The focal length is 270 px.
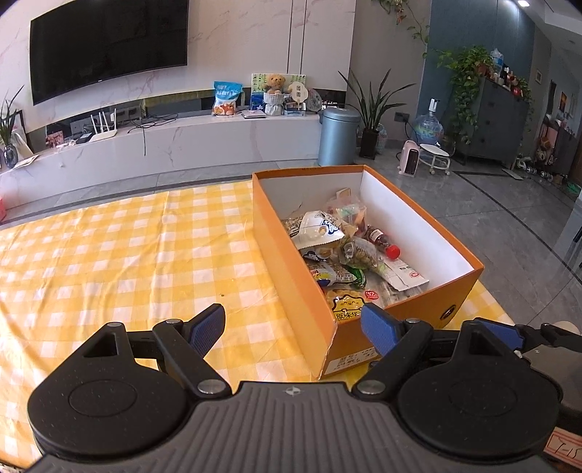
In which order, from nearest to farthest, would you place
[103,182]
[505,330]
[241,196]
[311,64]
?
[505,330] → [241,196] → [103,182] → [311,64]

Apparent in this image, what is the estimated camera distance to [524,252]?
3.808 ft

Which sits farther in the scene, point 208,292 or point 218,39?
point 218,39

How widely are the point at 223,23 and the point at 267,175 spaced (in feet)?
5.263

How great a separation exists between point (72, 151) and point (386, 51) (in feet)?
7.689

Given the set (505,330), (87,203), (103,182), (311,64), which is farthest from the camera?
(311,64)

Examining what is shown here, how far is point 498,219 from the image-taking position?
142.5 cm

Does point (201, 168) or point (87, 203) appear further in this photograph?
point (201, 168)

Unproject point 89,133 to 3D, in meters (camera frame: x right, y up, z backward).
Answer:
(-1.346, 0.721, -1.319)

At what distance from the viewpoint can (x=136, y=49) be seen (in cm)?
112.7

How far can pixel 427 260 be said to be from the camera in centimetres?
36.6

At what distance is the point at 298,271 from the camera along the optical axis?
0.259 meters

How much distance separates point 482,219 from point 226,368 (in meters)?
1.714

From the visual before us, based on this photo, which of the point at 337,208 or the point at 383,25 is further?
the point at 383,25

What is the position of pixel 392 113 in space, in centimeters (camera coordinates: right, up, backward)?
(85.3, 109.6, -201.6)

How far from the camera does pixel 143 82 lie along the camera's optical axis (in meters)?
1.343

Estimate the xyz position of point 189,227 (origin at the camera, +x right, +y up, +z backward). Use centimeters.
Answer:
(-18.5, 2.6, -46.4)

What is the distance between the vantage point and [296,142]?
170.0 cm

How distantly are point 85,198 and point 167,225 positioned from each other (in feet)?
4.429

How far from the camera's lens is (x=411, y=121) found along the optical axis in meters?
2.098

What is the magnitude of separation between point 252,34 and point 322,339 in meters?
1.862

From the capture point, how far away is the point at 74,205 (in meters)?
1.228

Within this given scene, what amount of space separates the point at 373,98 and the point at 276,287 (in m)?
1.959
